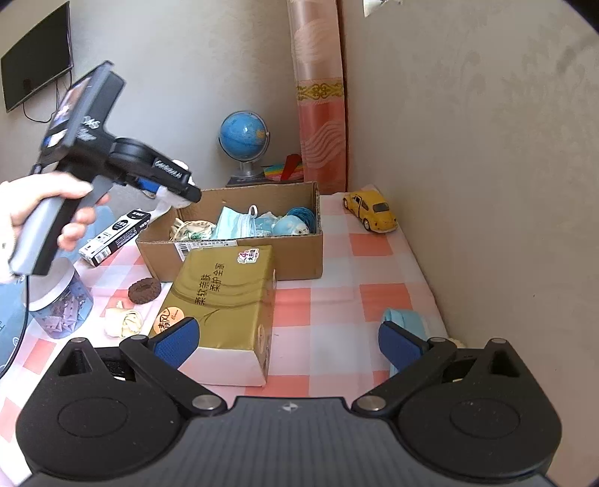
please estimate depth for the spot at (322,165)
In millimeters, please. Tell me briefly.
The spot at (322,165) is at a depth of 862 millimeters.
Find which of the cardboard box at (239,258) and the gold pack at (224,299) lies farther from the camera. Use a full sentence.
As for the cardboard box at (239,258) and the gold pack at (224,299), the farther away is the cardboard box.
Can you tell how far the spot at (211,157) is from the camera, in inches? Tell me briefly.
The spot at (211,157) sits 49.3 inches from the camera.
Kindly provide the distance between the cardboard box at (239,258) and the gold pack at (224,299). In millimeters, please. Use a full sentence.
The distance from the cardboard box at (239,258) to the gold pack at (224,299) is 57 millimeters.
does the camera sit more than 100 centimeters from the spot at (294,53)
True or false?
false
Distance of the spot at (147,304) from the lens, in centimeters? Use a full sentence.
The spot at (147,304) has a depth from the camera of 31.4 centimeters.
